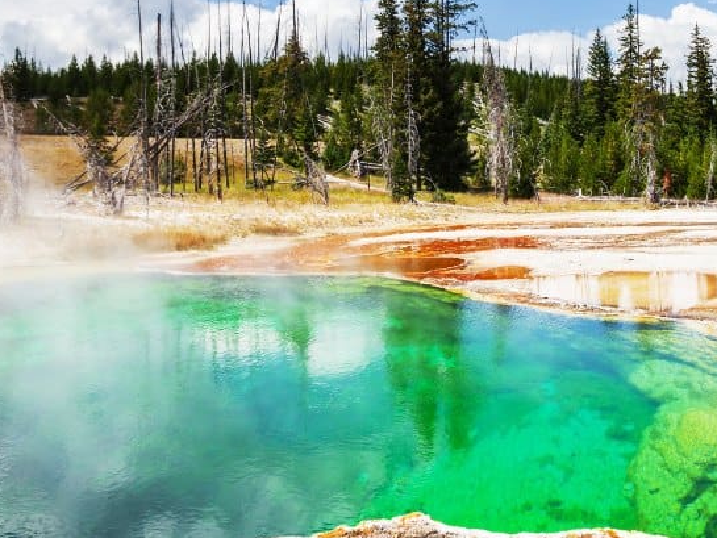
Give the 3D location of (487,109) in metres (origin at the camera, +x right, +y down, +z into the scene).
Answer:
(10.59, -13.07, 52.68)

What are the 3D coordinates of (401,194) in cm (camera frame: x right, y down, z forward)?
(266, -457, 3937)

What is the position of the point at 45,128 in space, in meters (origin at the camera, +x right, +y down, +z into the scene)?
(-32.87, -14.94, 70.49)

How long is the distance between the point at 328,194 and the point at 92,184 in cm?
1299

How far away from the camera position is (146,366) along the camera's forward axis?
11250 mm

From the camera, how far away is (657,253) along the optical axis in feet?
67.6

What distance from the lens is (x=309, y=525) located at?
6071 millimetres

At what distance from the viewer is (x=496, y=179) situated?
45907 millimetres

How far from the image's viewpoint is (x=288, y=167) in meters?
48.3

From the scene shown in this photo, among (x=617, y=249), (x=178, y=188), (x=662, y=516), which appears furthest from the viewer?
(x=178, y=188)

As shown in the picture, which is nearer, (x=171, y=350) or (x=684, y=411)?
(x=684, y=411)

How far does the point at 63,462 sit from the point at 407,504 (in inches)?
154

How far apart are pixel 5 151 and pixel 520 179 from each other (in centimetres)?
3563

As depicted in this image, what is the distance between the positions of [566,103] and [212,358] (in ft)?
213

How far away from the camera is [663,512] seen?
612 cm

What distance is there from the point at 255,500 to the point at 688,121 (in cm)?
6861

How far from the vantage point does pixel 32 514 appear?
6.42 metres

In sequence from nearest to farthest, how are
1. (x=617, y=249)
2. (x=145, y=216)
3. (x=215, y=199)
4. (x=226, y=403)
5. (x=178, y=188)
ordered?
(x=226, y=403)
(x=617, y=249)
(x=145, y=216)
(x=215, y=199)
(x=178, y=188)

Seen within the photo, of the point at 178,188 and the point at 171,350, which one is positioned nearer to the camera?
the point at 171,350

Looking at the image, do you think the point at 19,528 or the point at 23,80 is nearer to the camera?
the point at 19,528

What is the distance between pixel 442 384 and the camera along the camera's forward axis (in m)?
10.0

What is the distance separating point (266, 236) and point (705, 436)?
2180 centimetres

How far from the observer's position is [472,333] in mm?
12641
